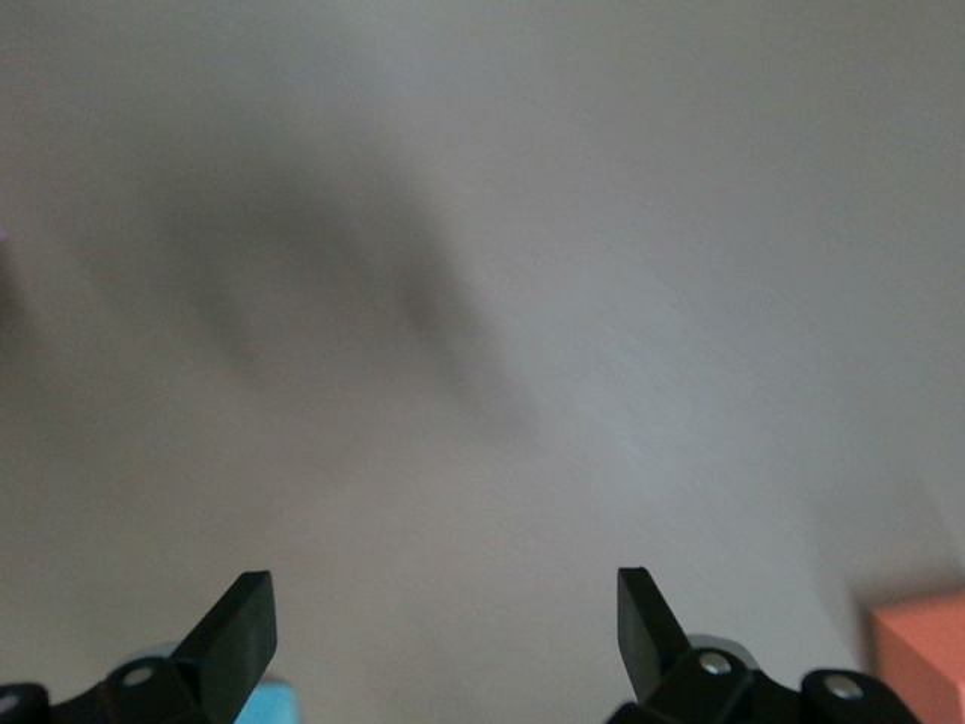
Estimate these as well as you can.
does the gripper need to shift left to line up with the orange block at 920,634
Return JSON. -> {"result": false}
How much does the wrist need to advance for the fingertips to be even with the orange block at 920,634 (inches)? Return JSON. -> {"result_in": 4.6}
